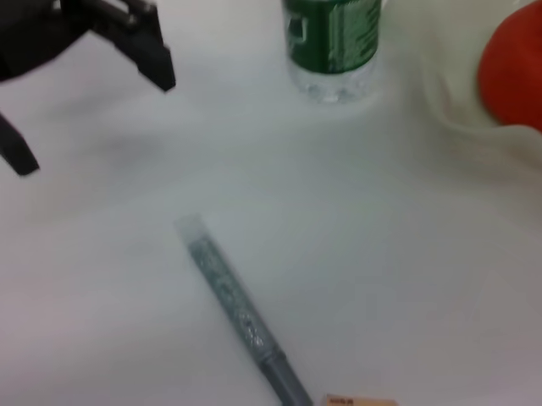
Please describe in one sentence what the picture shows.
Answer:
The picture shows a pale surface bearing a slender grey pen-like object, a clear container with a green label, and a red object beside whitish material, with dark gripper fingers at the upper left.
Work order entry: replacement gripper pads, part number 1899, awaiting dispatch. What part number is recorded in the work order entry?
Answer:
Part number 1899.
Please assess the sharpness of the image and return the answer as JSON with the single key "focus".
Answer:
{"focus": "slightly blurry"}
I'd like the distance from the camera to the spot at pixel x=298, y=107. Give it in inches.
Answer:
approx. 13 inches
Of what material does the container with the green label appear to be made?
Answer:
The container appears to be made of clear plastic.
